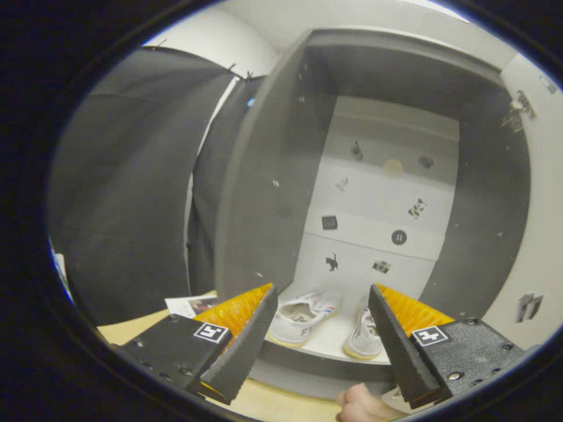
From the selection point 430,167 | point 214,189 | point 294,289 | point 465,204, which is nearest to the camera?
point 465,204

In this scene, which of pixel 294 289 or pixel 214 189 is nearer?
pixel 294 289

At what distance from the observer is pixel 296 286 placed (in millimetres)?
459

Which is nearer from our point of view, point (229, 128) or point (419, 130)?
point (419, 130)

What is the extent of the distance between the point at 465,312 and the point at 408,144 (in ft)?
1.434

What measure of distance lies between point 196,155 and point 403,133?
2.974 feet

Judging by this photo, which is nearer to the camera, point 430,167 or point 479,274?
point 479,274

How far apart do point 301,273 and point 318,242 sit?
10.7 centimetres

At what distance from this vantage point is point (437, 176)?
1.104 feet

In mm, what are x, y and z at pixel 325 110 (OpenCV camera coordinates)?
(88, -274, 389)

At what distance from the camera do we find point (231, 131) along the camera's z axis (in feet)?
2.791

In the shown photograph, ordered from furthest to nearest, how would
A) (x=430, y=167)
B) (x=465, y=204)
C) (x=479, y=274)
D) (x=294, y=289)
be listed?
1. (x=294, y=289)
2. (x=430, y=167)
3. (x=465, y=204)
4. (x=479, y=274)

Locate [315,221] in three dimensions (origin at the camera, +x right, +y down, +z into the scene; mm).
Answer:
(80, 30, 454)

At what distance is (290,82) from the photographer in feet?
0.708

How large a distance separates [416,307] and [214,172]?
90.9 cm

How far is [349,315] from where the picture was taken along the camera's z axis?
0.373m

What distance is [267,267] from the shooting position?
31.7 cm

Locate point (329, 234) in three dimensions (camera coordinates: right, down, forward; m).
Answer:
(0.112, 0.062, 0.436)

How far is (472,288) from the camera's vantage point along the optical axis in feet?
0.498

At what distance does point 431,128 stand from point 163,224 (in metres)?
1.107

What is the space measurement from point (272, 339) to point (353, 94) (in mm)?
637

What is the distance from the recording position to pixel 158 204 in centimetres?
77.3

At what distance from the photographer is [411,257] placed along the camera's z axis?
0.349 metres
